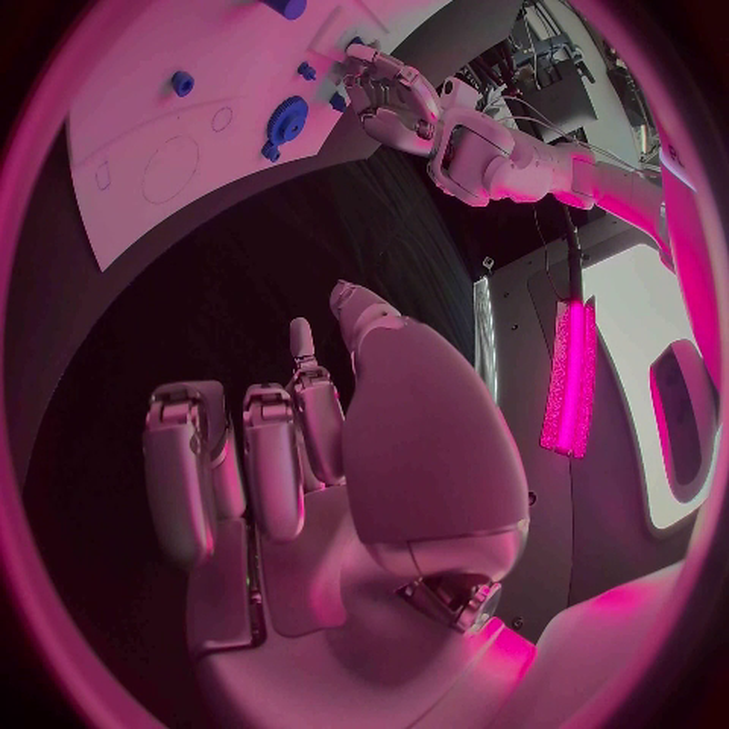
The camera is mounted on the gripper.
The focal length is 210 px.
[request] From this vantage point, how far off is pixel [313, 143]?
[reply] Approximately 11.5 in.
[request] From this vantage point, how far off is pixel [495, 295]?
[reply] Approximately 86.4 in.
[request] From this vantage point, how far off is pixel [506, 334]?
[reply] Approximately 69.1 in.
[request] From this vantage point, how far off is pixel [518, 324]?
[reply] Approximately 66.2 in.
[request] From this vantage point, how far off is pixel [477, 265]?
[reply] Approximately 100.5 in.
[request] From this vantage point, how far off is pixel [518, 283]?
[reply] Approximately 76.1 in.
